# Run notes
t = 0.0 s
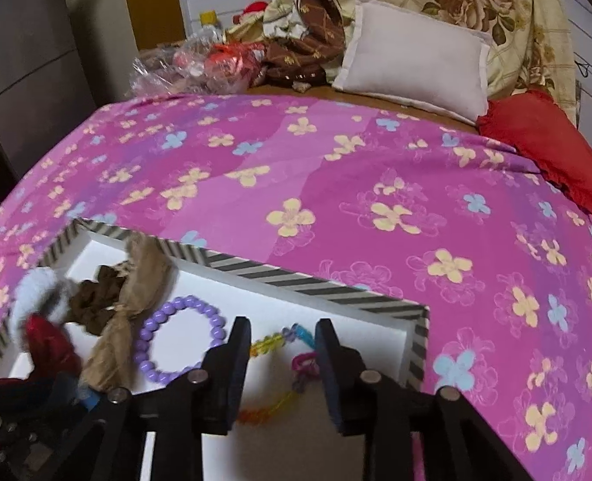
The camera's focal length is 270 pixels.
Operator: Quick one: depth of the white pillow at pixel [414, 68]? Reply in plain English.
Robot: The camera is 51.0 cm from the white pillow at pixel [414, 68].
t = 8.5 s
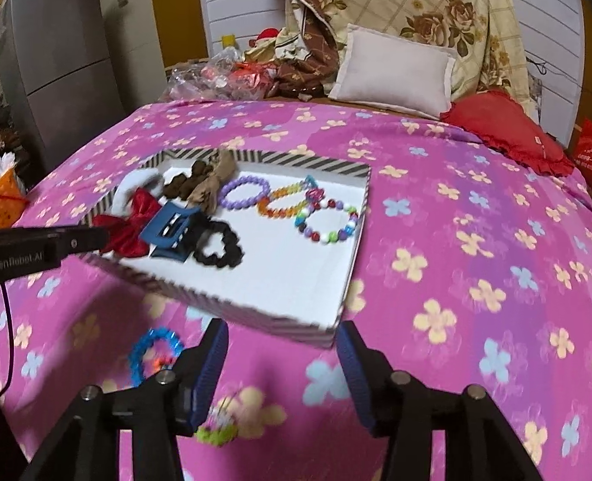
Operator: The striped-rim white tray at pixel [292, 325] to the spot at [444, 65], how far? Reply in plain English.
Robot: About 103.1 cm, straight-line.
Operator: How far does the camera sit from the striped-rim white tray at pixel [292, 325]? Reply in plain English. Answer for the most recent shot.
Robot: 17.0 cm, roughly.
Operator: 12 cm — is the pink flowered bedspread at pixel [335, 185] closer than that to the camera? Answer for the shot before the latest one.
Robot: No
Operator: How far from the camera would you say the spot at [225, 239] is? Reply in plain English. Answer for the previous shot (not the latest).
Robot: 22.8 cm or so.
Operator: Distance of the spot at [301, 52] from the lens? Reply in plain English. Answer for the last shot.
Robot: Around 81.0 cm.
